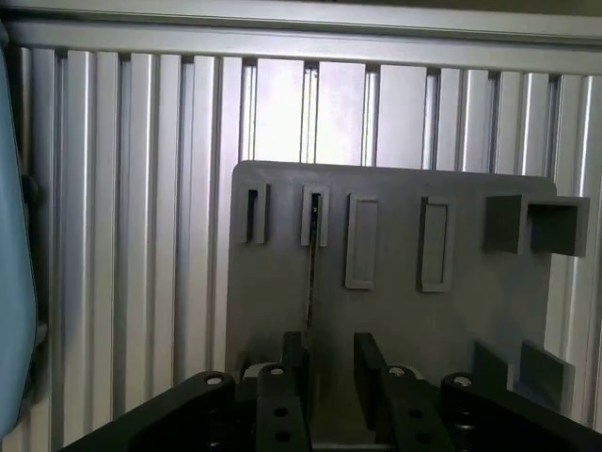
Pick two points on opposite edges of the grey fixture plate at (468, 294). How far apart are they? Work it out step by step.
Physical span ~ 20.8 cm
Edge pixels: (227, 298), (546, 314)
Apparent span = sqrt((546 - 227)**2 + (314 - 298)**2) = 319 px
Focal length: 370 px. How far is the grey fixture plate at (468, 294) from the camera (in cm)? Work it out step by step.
Distance from the camera = focal length * physical span / apparent span = 370 * 20.8 / 319 = 24.1 cm
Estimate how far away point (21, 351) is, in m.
0.208
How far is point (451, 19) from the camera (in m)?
0.235
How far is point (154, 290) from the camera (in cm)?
24.0
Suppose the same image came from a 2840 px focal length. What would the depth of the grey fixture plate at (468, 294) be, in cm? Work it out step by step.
Distance from the camera = focal length * physical span / apparent span = 2840 * 20.8 / 319 = 185.2 cm
